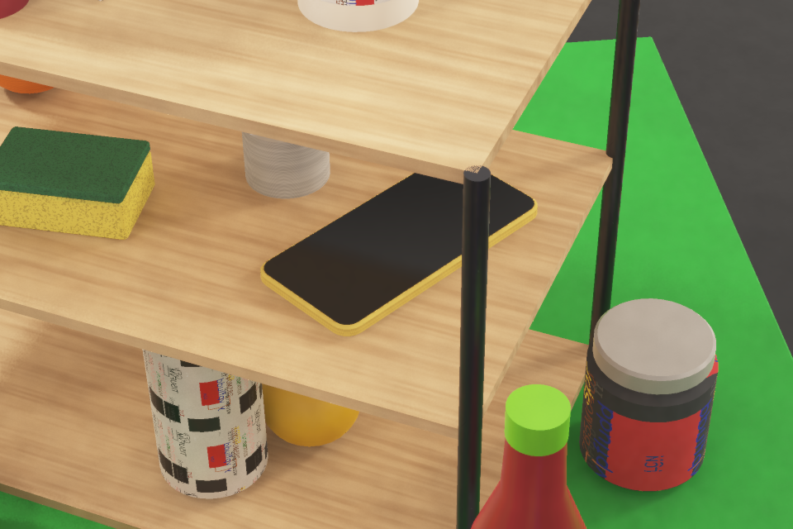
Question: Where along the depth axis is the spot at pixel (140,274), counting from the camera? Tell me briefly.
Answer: About 92.6 centimetres.

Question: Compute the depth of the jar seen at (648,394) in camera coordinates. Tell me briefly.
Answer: I'd estimate 97.1 centimetres.

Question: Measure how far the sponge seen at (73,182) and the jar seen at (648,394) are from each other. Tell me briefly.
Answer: It comes to 35.7 centimetres.

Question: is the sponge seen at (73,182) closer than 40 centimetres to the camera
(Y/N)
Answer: N

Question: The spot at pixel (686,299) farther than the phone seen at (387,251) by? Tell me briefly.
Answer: Around 23.7 centimetres, I think.

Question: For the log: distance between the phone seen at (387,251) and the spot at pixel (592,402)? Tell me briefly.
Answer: Looks like 17.1 centimetres.

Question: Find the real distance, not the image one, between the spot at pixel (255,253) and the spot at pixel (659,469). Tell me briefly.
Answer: About 28.3 centimetres, straight-line.

